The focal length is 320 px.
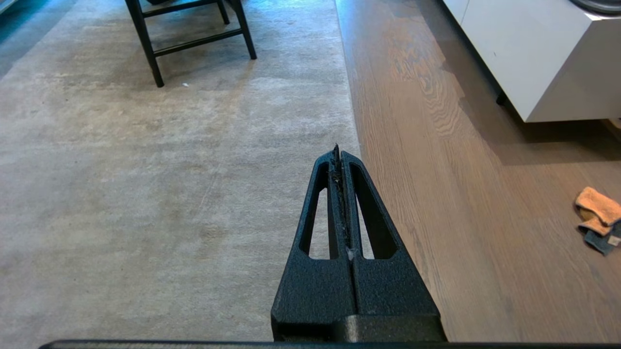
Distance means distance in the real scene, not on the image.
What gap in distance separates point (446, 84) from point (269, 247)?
93.5 cm

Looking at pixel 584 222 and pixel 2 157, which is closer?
pixel 584 222

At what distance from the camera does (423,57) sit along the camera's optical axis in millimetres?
1329

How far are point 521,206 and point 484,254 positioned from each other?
0.676 feet

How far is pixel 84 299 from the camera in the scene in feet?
2.47

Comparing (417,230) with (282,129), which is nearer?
(417,230)

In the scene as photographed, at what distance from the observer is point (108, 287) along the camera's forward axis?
768mm

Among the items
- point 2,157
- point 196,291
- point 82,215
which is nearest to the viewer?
point 196,291

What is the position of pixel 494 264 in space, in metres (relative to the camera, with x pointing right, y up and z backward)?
(0.458, -0.207, -0.768)

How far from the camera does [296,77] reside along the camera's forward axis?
1.26 metres

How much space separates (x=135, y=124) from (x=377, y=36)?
1107mm

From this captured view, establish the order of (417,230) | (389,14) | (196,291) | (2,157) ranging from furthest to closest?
(389,14) > (2,157) > (417,230) > (196,291)

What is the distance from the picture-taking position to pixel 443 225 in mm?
838

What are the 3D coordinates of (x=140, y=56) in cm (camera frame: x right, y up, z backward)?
(-76.5, 56.4, -139.8)

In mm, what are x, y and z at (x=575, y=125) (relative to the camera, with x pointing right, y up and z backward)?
(910, 191, -1055)

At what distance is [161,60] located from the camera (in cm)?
137.0

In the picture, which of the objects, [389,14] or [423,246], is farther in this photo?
[389,14]

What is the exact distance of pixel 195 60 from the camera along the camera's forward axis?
136.4cm

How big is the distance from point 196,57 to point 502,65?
3.956 ft

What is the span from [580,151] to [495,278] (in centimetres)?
58.1

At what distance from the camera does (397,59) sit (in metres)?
1.32

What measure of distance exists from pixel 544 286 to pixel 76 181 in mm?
1332

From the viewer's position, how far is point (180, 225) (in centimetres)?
86.6
